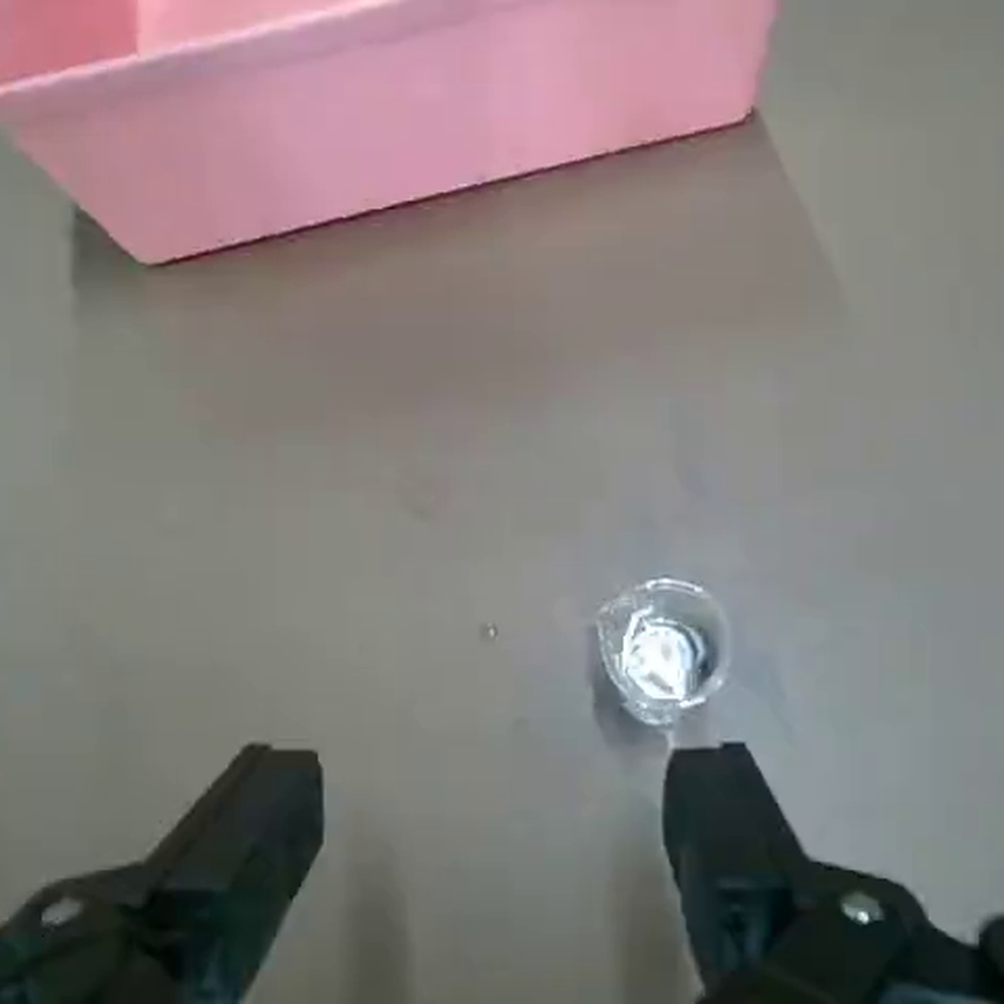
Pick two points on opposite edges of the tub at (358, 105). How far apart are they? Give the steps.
Actual size ~ 29.1 cm
Edges: (3, 131), (710, 131)
Size in pixels = 710 - 3 = 707 px
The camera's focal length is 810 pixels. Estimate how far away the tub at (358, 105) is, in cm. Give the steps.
Distance = focal length * actual size / size in pixels = 810 * 29.1 / 707 = 33.3 cm
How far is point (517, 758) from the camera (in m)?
0.273
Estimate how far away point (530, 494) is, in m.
0.312
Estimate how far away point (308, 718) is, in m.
0.286
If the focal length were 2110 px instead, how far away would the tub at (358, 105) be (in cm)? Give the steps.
Distance = focal length * actual size / size in pixels = 2110 * 29.1 / 707 = 86.8 cm
